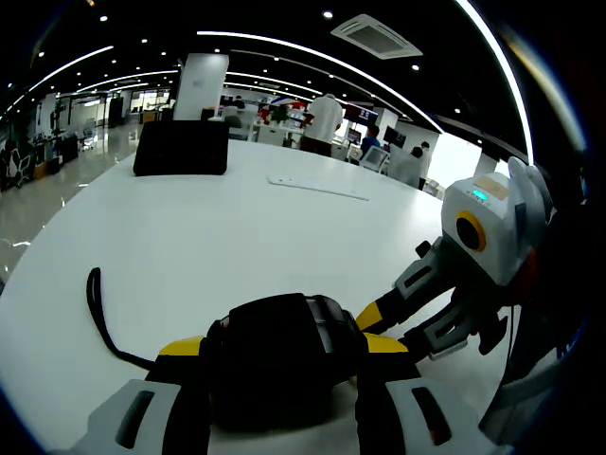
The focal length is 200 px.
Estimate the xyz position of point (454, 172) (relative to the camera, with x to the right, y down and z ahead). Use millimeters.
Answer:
(4762, -1996, 4257)

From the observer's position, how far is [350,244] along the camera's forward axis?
30.9 cm

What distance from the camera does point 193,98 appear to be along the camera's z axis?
3.61m

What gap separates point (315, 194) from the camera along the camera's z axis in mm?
452

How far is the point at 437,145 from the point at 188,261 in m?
7.25

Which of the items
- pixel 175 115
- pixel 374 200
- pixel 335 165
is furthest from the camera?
pixel 175 115

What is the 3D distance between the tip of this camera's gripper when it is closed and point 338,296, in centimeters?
10.7

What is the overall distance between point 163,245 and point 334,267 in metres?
0.21

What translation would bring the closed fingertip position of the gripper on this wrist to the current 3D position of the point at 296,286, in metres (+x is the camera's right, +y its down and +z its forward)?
(0.001, -0.010, 0.093)

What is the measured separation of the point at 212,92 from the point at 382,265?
5476 millimetres

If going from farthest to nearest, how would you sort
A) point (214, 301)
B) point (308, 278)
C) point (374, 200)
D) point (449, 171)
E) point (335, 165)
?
1. point (449, 171)
2. point (335, 165)
3. point (374, 200)
4. point (308, 278)
5. point (214, 301)

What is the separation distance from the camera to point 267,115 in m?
3.66

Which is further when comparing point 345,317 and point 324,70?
point 324,70

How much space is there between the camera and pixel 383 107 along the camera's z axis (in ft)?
17.48

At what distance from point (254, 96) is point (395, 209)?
6.81 metres

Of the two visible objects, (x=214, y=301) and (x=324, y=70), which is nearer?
(x=214, y=301)

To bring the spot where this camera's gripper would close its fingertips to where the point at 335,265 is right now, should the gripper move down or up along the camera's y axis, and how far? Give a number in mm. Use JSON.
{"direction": "up", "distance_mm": 26}

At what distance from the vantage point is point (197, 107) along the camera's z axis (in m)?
3.80

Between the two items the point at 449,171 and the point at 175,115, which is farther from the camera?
the point at 449,171

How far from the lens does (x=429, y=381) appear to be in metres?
0.05

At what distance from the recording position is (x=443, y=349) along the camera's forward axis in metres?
0.10

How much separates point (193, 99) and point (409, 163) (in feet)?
16.25

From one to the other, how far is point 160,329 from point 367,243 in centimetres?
31.7

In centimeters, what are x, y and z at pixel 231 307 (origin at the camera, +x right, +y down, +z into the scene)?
(-5.4, 6.0, 16.7)

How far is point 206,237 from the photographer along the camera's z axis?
0.766ft

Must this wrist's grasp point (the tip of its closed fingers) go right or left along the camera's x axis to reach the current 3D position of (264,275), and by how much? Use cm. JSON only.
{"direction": "left", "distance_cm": 3.3}

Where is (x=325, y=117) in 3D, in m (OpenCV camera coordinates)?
(0.463, -1.752, 2.442)
